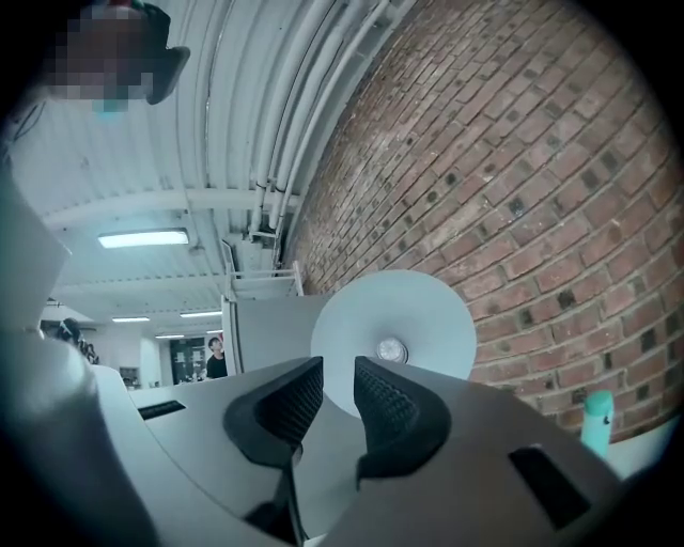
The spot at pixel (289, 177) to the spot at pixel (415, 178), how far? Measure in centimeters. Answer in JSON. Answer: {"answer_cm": 100.5}
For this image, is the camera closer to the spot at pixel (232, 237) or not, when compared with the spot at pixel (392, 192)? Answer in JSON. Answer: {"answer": false}
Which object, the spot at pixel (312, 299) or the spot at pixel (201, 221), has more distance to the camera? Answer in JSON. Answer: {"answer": "spot at pixel (201, 221)"}
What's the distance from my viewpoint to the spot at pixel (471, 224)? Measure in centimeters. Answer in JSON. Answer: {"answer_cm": 34.7}
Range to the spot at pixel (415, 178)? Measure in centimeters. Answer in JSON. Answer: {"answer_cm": 47.2}
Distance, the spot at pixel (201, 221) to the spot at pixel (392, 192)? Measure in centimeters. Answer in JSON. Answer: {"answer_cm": 193.2}
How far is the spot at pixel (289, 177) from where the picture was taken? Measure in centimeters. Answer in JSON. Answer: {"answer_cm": 110.0}
